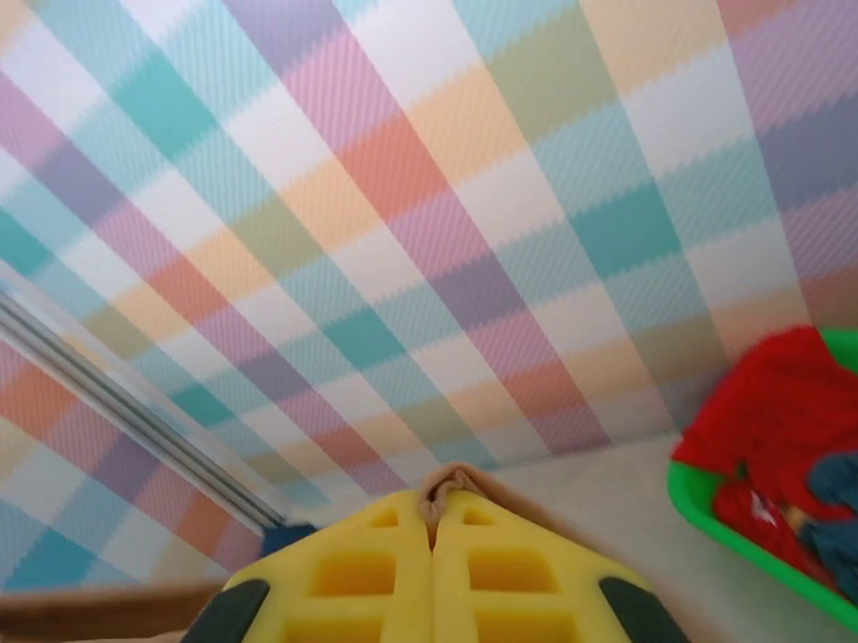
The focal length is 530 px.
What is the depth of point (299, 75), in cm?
49.8
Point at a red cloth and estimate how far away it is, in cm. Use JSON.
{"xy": [782, 409], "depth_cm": 54.5}
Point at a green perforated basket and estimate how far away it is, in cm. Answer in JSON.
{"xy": [692, 488], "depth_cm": 52.7}
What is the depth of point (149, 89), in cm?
53.3
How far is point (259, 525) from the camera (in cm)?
103.3
